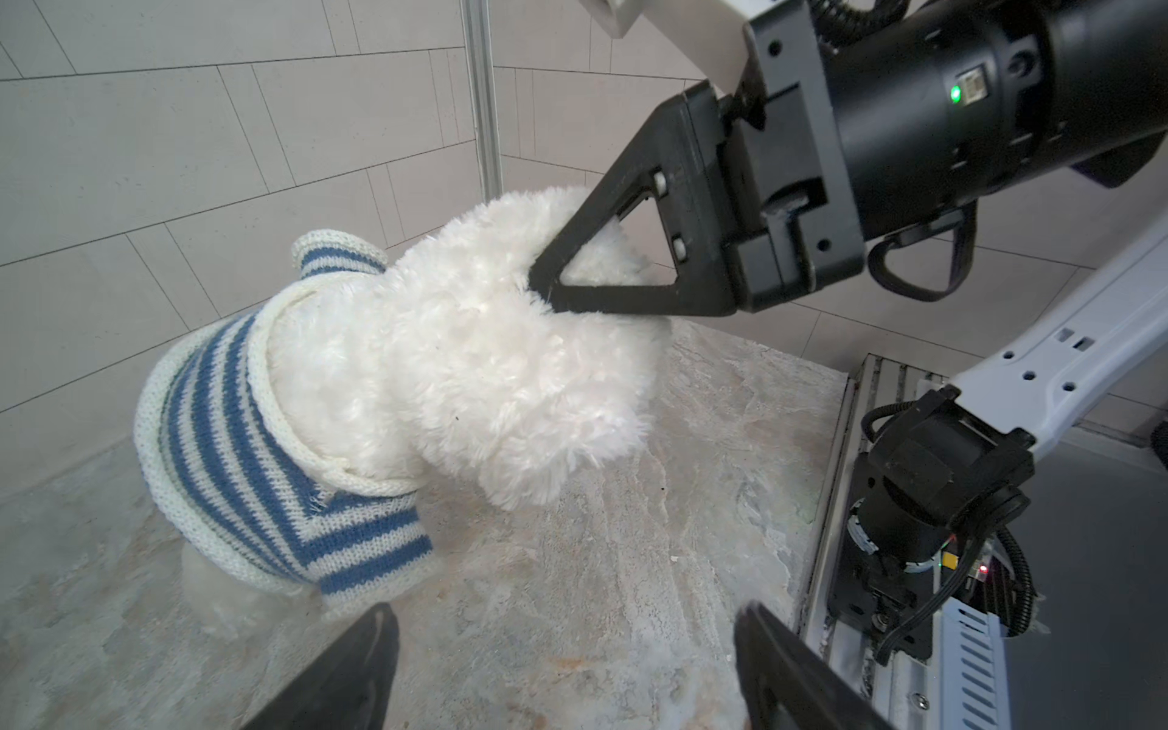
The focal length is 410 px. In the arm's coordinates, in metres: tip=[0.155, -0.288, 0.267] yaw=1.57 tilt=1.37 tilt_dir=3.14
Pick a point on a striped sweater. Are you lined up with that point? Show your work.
Striped sweater: at (289, 521)
Where the gripper would land if lowered straight down: below the image
Offset right in the image ≈ -0.108 m
Offset up in the image ≈ 0.057 m
Image right, in the arm's axes = (cos(yaw), sin(yaw)) = (cos(1.57), sin(1.57)) = (0.001, 1.000)
Image up, in the arm's axes = (-sin(yaw), cos(yaw)) = (-1.000, 0.001)
Move = offset right × image right + offset up × image up = -0.108 × (0.001, 1.000) + 0.057 × (-1.000, 0.001) = (-0.057, -0.108) m
New position = tip + move = (0.155, -0.288) + (-0.057, -0.108) = (0.098, -0.396) m
Length of the move = √((-0.057)² + (-0.108)²) = 0.122 m
Lined up (within 0.02 m)? 0.122 ≥ 0.02, so no
